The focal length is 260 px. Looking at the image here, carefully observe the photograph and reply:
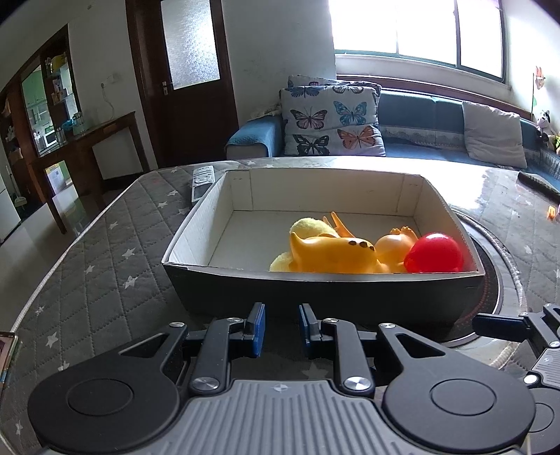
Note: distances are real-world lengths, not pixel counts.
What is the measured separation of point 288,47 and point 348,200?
1773 mm

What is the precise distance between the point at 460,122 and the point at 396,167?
163.7cm

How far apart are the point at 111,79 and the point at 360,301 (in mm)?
2682

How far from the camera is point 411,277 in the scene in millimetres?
178

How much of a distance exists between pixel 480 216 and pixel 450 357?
0.408 metres

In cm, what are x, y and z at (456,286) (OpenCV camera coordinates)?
(14.4, 3.4, 17.7)

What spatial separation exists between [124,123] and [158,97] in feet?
1.356

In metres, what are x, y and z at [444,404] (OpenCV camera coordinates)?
(0.040, 0.039, 0.045)

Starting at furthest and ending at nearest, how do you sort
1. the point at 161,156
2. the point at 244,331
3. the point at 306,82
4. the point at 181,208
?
1. the point at 161,156
2. the point at 306,82
3. the point at 181,208
4. the point at 244,331

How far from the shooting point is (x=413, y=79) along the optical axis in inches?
73.89

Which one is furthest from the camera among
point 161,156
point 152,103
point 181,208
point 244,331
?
point 161,156

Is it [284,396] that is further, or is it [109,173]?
[109,173]

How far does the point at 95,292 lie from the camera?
0.289 m

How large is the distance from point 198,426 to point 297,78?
1840 millimetres

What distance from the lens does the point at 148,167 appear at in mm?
2246

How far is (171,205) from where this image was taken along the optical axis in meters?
0.453

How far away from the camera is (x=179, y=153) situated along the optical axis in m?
2.247

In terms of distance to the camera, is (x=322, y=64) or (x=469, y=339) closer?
(x=469, y=339)

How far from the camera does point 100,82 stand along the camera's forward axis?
1.634 metres

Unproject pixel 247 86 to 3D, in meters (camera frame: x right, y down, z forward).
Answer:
(-0.257, -1.205, 1.693)

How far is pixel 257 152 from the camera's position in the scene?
1216 millimetres

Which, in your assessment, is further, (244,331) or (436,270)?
(436,270)

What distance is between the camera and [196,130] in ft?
6.877
